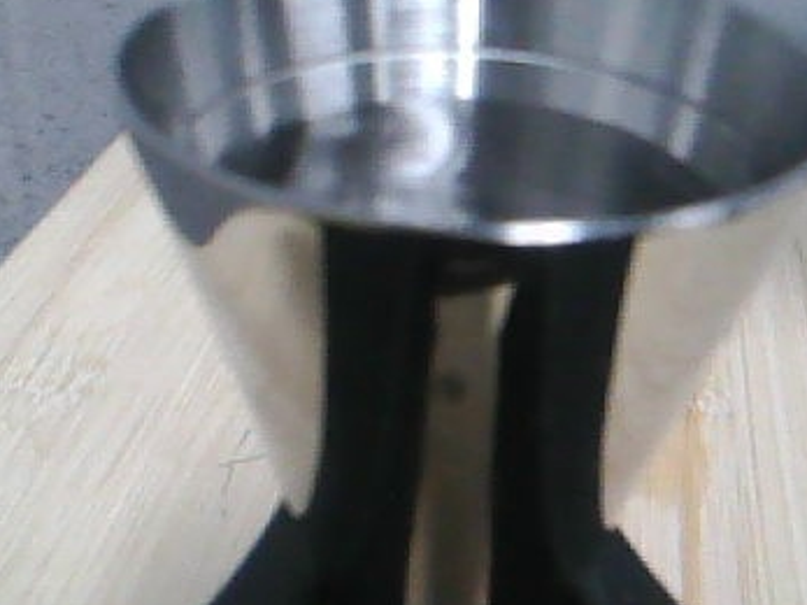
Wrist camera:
Input: From the hand camera, give the jigger near (x=480, y=189)'s vertical offset from the gripper centerline. Use mm. Roughly is fine.
Output: 42 up
